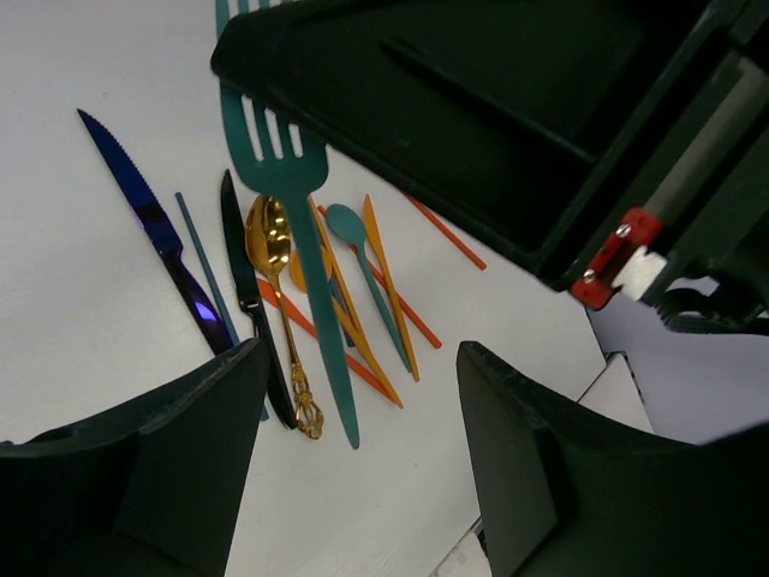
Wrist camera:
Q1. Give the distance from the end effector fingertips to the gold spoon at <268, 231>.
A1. It measures 9.5 in.

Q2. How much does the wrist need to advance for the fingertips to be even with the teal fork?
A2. 0.5 in ahead.

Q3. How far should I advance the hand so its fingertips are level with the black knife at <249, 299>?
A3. Approximately 5.9 in.

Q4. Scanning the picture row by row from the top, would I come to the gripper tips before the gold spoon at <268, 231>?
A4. No.

